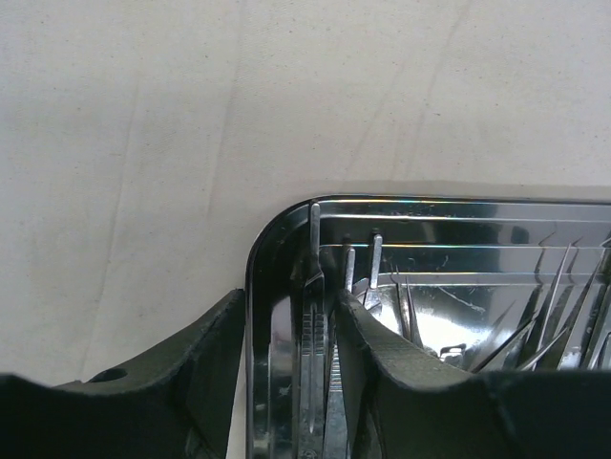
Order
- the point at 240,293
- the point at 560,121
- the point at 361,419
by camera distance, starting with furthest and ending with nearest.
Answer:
1. the point at 560,121
2. the point at 240,293
3. the point at 361,419

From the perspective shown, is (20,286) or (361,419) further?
(20,286)

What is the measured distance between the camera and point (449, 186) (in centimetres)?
15.8

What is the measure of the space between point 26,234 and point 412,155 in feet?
0.52

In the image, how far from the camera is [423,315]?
0.17 meters

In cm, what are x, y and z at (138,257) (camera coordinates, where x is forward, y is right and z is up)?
(15.1, -7.1, -1.0)

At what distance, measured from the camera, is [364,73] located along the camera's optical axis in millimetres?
147

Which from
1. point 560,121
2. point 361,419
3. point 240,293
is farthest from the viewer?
point 560,121

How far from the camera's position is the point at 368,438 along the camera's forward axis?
0.229 feet

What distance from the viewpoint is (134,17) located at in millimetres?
137

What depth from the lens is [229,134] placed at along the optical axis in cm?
14.7

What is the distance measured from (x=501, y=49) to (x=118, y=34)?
15.0 cm

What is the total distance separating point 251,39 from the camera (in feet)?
0.46

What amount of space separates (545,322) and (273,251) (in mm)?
130

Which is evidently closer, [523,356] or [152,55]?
[152,55]

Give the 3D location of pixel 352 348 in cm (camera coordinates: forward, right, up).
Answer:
(9.2, 1.0, -2.9)

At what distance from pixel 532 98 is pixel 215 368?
16.1 cm

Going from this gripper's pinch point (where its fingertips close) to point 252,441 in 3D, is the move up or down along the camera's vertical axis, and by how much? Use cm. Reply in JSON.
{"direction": "down", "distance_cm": 7.0}

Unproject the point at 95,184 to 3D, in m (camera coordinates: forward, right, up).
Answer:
(0.145, -0.085, 0.019)

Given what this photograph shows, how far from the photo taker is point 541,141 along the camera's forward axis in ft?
0.52

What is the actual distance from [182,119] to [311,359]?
0.11 m

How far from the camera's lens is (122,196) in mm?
147

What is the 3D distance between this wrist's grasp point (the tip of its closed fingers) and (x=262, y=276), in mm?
15

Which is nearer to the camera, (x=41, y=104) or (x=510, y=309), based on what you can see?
(x=41, y=104)

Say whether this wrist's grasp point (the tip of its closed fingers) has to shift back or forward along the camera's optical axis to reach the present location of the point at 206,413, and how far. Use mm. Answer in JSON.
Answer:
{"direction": "back", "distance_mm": 66}

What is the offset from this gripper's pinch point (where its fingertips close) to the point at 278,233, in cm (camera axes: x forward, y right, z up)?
(0.3, -0.5, 2.4)

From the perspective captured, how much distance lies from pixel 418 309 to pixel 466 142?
0.244 feet
